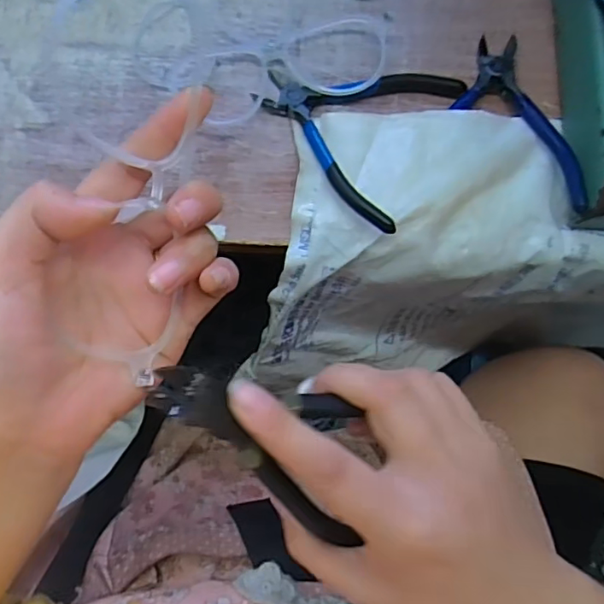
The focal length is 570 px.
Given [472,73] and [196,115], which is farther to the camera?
[472,73]

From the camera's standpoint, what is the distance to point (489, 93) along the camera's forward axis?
36.2 centimetres

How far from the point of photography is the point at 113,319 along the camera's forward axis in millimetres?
215

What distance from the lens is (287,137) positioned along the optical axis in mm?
348

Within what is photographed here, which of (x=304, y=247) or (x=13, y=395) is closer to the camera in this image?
(x=13, y=395)

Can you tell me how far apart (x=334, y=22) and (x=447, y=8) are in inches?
2.92

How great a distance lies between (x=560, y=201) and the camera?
350 mm

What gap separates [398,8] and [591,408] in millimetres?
405

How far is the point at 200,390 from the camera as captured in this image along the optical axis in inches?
7.74

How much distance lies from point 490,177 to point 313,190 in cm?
10.5

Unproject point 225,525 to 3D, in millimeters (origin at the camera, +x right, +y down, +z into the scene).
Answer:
(-50, 143, 365)

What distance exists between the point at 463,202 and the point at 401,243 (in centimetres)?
4.3

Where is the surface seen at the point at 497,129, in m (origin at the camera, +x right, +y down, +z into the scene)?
(0.116, -0.103, 0.345)

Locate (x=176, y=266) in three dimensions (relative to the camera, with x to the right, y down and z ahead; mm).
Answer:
(-44, -13, 197)

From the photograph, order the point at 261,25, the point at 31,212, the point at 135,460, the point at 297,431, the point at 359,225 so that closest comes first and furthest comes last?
the point at 31,212 → the point at 297,431 → the point at 359,225 → the point at 261,25 → the point at 135,460

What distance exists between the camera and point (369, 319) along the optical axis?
0.49m

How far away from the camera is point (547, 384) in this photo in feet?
1.86

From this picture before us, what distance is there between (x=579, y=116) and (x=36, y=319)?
0.32 metres

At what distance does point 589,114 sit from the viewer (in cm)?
33.1

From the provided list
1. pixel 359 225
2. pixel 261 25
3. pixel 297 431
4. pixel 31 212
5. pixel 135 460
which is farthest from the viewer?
pixel 135 460

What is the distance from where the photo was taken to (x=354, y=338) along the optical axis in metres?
0.51

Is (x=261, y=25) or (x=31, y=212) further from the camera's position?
(x=261, y=25)

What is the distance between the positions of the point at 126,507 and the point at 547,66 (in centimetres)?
41.7
